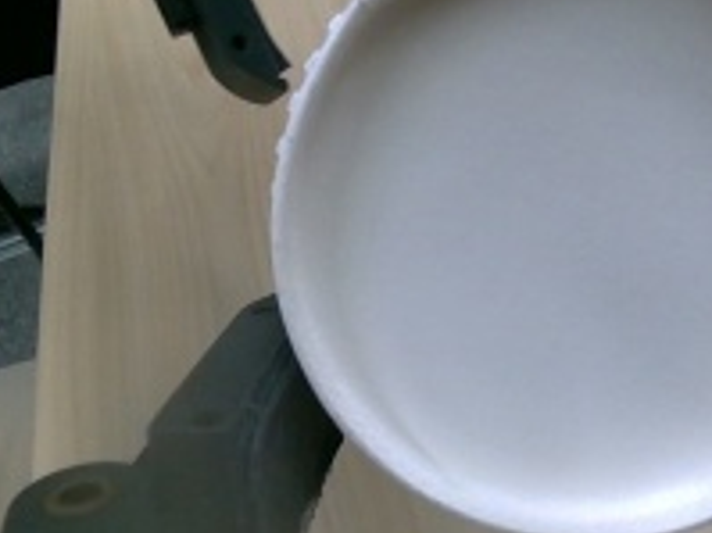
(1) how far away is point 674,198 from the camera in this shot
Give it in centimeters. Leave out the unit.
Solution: 7.3
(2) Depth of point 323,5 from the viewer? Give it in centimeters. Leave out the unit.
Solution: 40.0
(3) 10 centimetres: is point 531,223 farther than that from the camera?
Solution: no
